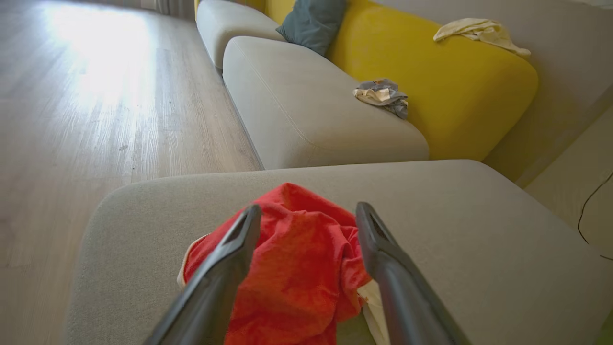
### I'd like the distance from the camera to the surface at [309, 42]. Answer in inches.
48.4 in.

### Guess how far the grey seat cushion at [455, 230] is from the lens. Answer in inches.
17.8 in.

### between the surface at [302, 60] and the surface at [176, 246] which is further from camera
The surface at [302, 60].

